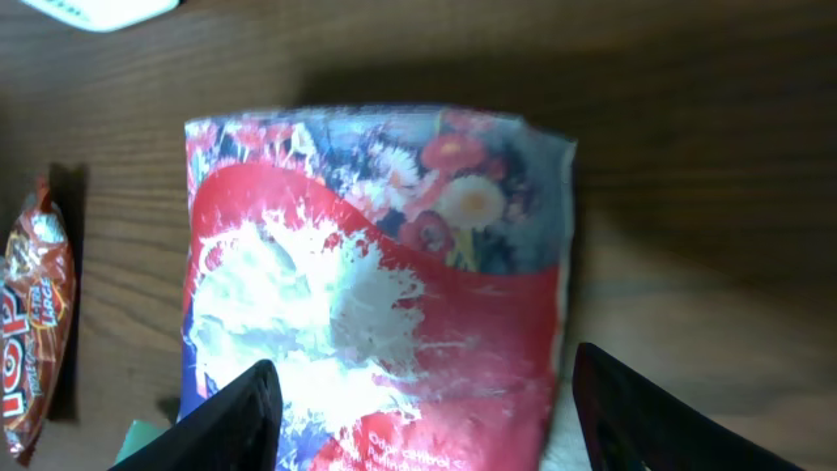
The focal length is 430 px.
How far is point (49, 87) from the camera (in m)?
0.284
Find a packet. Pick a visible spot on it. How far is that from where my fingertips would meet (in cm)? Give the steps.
Where the fingertips would meet: pixel (413, 389), depth ≈ 9.5 cm
Packet: pixel (39, 275), depth ≈ 26.5 cm
Forward = object depth − fingertip depth = 26.5 − 9.5 = 17.0 cm
Right of the fingertips ≈ -23.6 cm
Down from the fingertips ≈ -0.9 cm
Straight-line distance = √(forward² + right² + down²) = √(17.0² + (-23.6)² + (-0.9)²) = 29.1 cm
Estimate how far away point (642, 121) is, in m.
0.138
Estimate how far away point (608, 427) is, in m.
0.078
